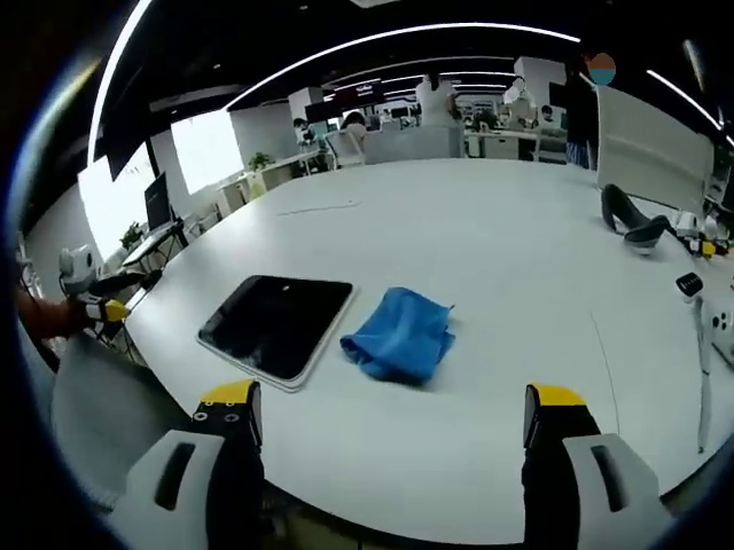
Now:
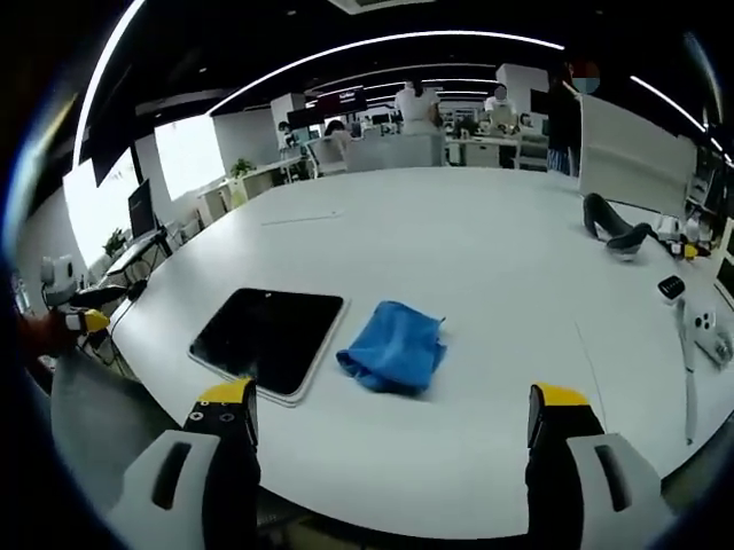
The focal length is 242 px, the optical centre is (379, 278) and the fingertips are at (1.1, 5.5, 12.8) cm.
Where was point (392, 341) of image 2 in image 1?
[398, 328]
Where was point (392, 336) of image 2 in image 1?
[399, 323]
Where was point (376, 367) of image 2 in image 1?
[380, 354]
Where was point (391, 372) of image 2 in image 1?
[395, 360]
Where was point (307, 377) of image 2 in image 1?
[310, 362]
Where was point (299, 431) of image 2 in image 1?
[298, 417]
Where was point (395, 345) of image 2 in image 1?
[400, 332]
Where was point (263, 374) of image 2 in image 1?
[266, 358]
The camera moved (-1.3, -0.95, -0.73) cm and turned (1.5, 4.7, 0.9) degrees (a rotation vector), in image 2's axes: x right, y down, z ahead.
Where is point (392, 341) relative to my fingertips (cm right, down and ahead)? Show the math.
In image 1: (398, 328)
Lens distortion: small
With the camera's turn undone = (398, 328) rotated by (-1.5, -4.7, -0.9) degrees = (379, 334)
Shift in x = 379 − 392 = -13 px
Pixels from centre = 379 − 379 = 0 px
Depth = (focal length × move right − pixels from centre × move ahead) / shift = (242 × (-1.3) − 0 × (-0.73)) / (-13) = (-314.6 − 0) / (-13) = -314.6 / (-13) = 24.2 cm
Right of the camera = (x − centre x) × depth / focal length = (392 − 379) × 24.2 / 242 = 1.3 cm
Down from the camera = (y − centre y) × depth / focal length = (341 − 278) × 24.2 / 242 = 6.3 cm
From the fingertips = (right, down, depth) − fingertips = (1.3, 6.3, 24.2) − (1.1, 5.5, 12.8) = (0.2, 0.8, 11.4) cm
Would the fingertips close on that exact spot? no
